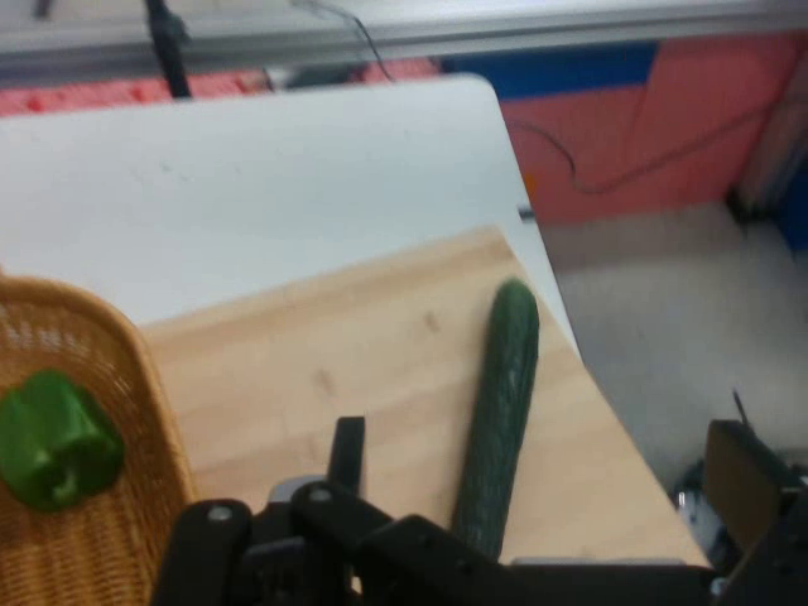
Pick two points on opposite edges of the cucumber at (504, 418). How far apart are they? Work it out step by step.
Real size ~ 3.8 cm
Endpoints: (472, 412), (526, 422)
Size in the image = sqrt((526 - 472)**2 + (422 - 412)**2) = 55 px
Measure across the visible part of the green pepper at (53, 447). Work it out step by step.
Real size ~ 8.5 cm
Endpoints: (13, 389), (89, 497)
Size in the image = sqrt((89 - 13)**2 + (497 - 389)**2) = 132 px
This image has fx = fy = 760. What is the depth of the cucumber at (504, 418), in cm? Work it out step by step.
Depth = focal length * real size / size in the image = 760 * 3.8 / 55 = 52.5 cm
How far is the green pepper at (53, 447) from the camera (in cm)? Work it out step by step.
Depth = focal length * real size / size in the image = 760 * 8.5 / 132 = 48.9 cm
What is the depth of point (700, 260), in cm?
133.0
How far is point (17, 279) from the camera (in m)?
0.529
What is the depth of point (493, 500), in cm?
48.8
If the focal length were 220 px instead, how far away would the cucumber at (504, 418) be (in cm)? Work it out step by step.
Depth = focal length * real size / size in the image = 220 * 3.8 / 55 = 15.2 cm
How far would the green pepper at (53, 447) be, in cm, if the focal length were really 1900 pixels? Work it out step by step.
Depth = focal length * real size / size in the image = 1900 * 8.5 / 132 = 122.3 cm
